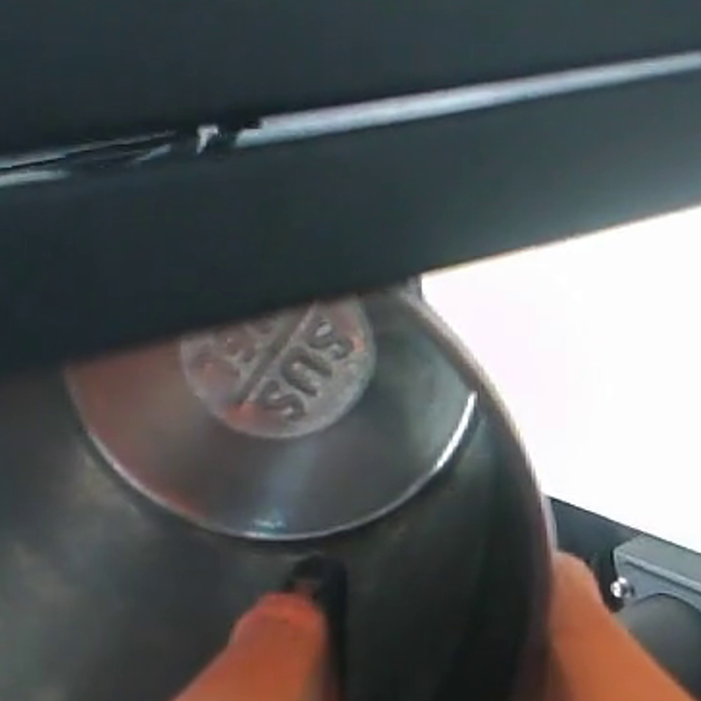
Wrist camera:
Query: Which one are the fingertips closer to: the rack bar near x=405, y=143 or the mug near x=278, y=443?
Result: the mug
